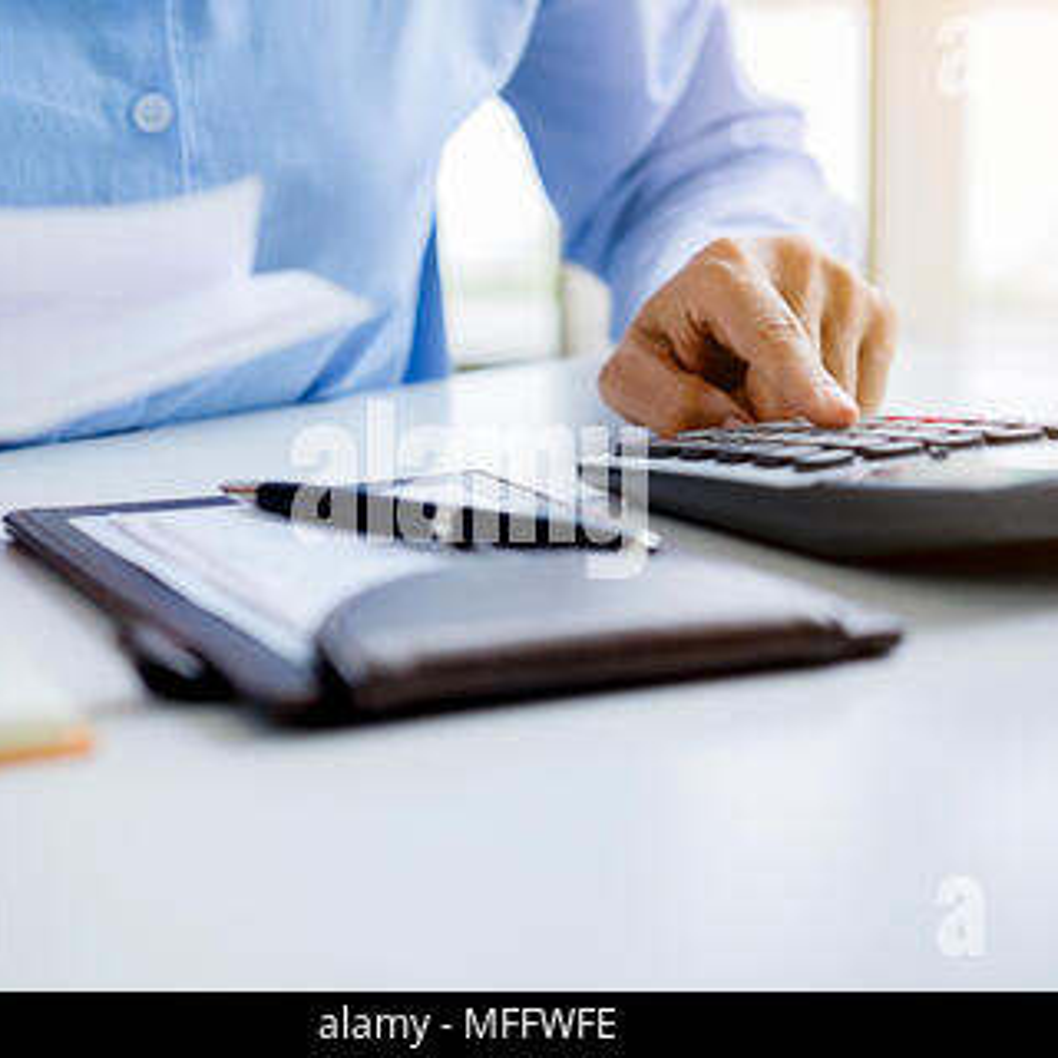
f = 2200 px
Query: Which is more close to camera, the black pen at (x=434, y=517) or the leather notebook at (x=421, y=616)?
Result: the leather notebook
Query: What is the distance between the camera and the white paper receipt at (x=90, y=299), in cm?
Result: 61.5 cm
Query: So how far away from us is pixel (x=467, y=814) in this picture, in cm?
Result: 51.8 cm
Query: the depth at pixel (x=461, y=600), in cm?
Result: 57.7 cm
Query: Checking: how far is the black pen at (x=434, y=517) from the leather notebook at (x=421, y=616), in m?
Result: 0.129 m
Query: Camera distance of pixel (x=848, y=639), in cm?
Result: 60.0 cm
